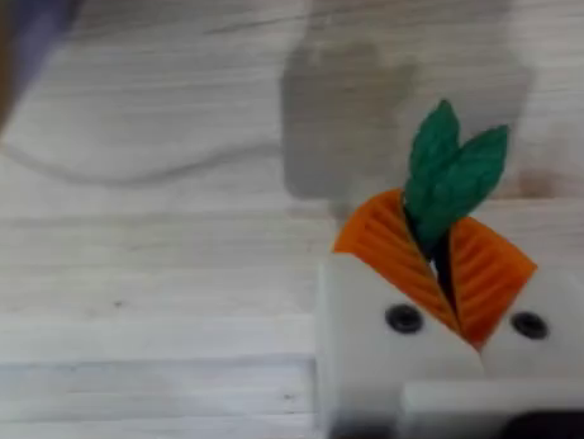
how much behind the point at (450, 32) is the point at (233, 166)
4.0cm
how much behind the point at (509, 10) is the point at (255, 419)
17.0cm
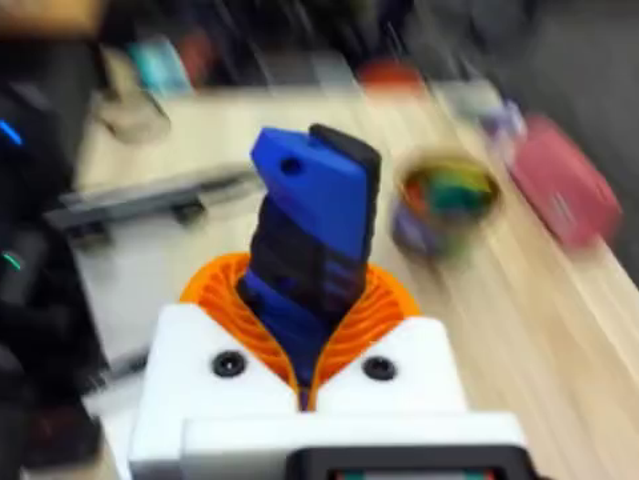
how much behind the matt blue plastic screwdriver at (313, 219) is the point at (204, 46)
105.2cm
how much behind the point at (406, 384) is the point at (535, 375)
46.5cm
